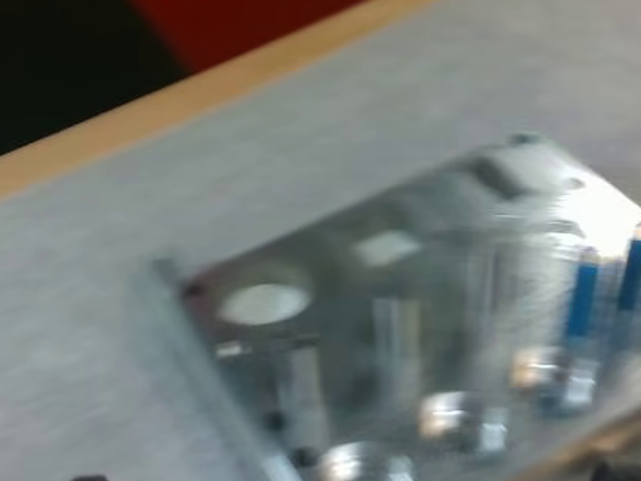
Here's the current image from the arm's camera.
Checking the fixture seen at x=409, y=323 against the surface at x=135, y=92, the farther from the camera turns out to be the surface at x=135, y=92.
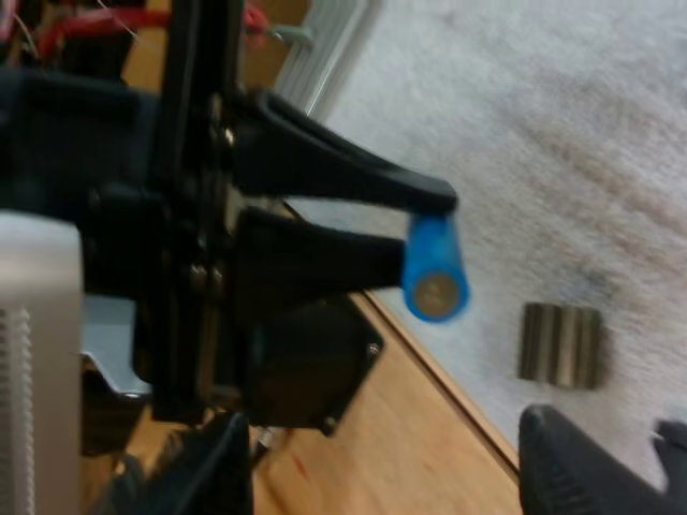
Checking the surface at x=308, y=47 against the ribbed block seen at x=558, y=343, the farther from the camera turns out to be the surface at x=308, y=47.
